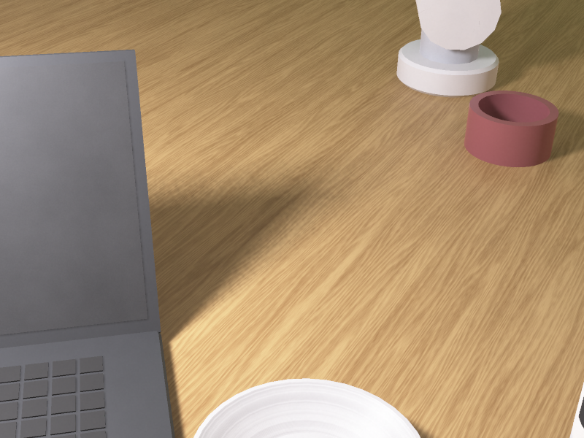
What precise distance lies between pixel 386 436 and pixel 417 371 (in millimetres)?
88

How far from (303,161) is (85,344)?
36.4 centimetres

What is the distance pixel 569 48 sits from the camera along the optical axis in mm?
1252

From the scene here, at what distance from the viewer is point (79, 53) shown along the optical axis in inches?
26.02

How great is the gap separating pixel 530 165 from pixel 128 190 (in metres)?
0.467

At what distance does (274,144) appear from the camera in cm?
96.6

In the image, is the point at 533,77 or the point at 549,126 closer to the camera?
the point at 549,126

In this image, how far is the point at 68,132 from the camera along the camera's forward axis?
25.84 inches

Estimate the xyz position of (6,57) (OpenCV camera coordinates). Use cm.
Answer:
(-21.3, -12.0, 65.1)

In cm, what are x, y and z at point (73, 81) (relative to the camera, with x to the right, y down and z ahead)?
(-16.5, -10.4, 65.9)

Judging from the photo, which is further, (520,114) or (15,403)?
(520,114)

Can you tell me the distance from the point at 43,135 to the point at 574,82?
749mm

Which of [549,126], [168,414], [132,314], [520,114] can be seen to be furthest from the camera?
[520,114]

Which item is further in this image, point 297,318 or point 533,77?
point 533,77

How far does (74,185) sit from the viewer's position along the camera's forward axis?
0.655m

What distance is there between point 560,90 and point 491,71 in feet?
0.326

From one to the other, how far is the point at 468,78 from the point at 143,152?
539 millimetres

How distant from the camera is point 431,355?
2.175 feet

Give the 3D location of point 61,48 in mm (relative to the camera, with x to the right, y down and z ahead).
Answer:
(-317, -235, 1205)

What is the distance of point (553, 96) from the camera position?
1.099m

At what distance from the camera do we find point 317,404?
595mm

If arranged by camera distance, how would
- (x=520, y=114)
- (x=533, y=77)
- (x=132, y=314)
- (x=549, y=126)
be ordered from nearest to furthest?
(x=132, y=314) < (x=549, y=126) < (x=520, y=114) < (x=533, y=77)

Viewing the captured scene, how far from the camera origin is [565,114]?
3.452ft
